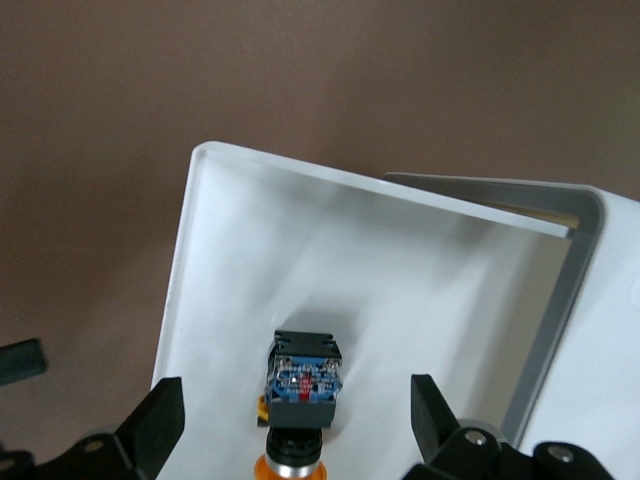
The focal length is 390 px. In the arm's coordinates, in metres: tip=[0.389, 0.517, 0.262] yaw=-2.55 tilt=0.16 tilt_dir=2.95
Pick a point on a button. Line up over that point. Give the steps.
Button: pixel (300, 396)
Going straight down, the gripper lands at: (292, 338)
Gap right in the picture: about 0.003 m
Gap up in the picture: about -0.026 m
Picture right, in the arm's axes = (cos(yaw), sin(yaw)) = (cos(-2.55), sin(-2.55)) = (-0.830, -0.558)
Picture up, in the arm's axes = (-sin(yaw), cos(yaw)) = (0.558, -0.830)
Move = gap right * picture right + gap up * picture up = 0.003 * (-0.830, -0.558) + (-0.026) * (0.558, -0.830) = (-0.017, 0.020) m
Goal = tip + move = (0.389, 0.517) + (-0.017, 0.020) = (0.372, 0.537) m
Distance to move = sqrt((-0.017)^2 + 0.020^2) = 0.026 m
Lined up already (within 0.02 m)? 0.026 >= 0.02, so no
